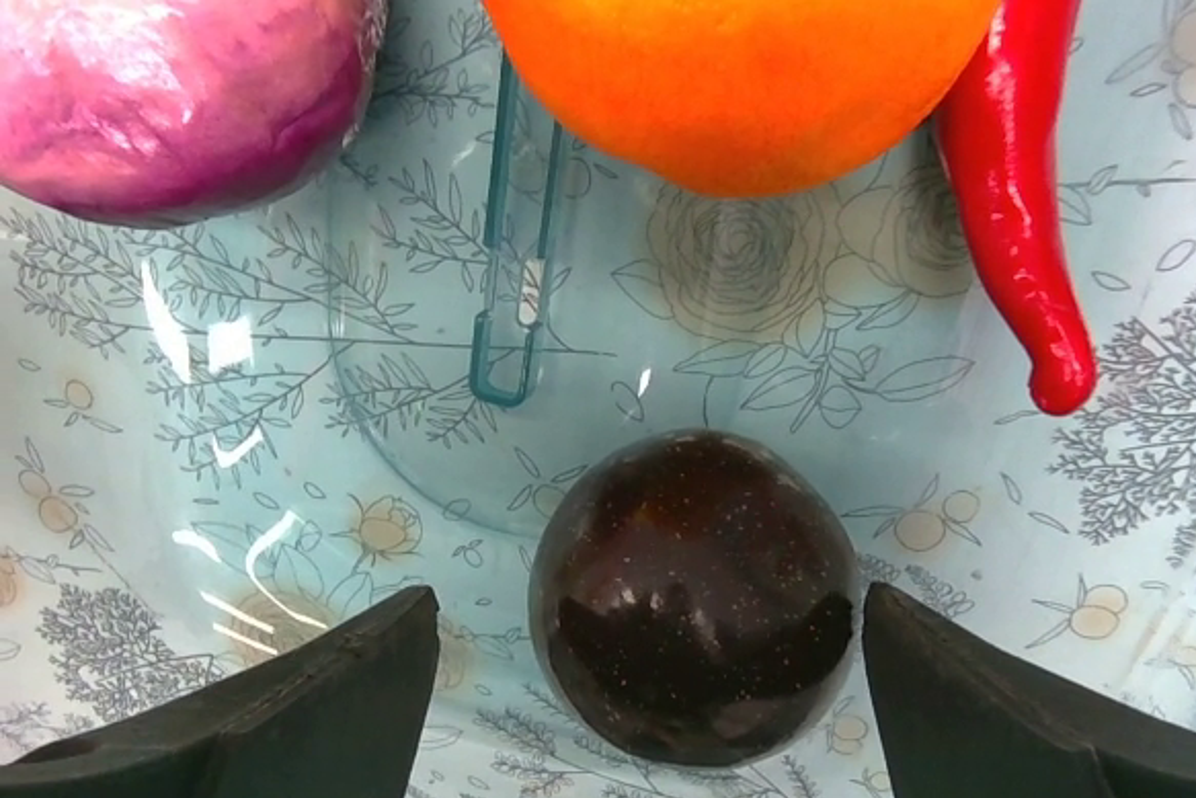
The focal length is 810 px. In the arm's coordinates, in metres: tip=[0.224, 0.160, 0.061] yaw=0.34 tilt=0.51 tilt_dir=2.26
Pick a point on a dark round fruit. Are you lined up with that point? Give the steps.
Dark round fruit: at (694, 579)
Spot straight below the gripper: (649, 604)
Offset right in the picture ≈ 0.010 m
Offset up in the picture ≈ 0.014 m
Picture right, in the arm's axes = (cos(yaw), sin(yaw)) = (cos(0.34), sin(0.34)) = (0.943, 0.333)
Picture up, in the arm's axes = (-sin(yaw), cos(yaw)) = (-0.333, 0.943)
Move = offset right · picture right + offset up · picture up = 0.010 · (0.943, 0.333) + 0.014 · (-0.333, 0.943) = (0.005, 0.017) m
Goal = tip + move = (0.224, 0.160) + (0.005, 0.017) = (0.229, 0.177) m
Distance to move = √(0.005² + 0.017²) = 0.018 m
Lined up (within 0.02 m)? 0.018 < 0.02, so yes
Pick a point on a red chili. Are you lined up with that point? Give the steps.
Red chili: at (995, 122)
Spot straight below the gripper: (649, 604)
Offset right in the picture ≈ 0.052 m
Offset up in the picture ≈ 0.082 m
Picture right, in the arm's axes = (cos(yaw), sin(yaw)) = (cos(0.34), sin(0.34)) = (0.943, 0.333)
Picture up, in the arm's axes = (-sin(yaw), cos(yaw)) = (-0.333, 0.943)
Move = offset right · picture right + offset up · picture up = 0.052 · (0.943, 0.333) + 0.082 · (-0.333, 0.943) = (0.022, 0.095) m
Goal = tip + move = (0.224, 0.160) + (0.022, 0.095) = (0.246, 0.255) m
Distance to move = √(0.022² + 0.095²) = 0.098 m
Lined up (within 0.02 m)? 0.098 ≥ 0.02, so no
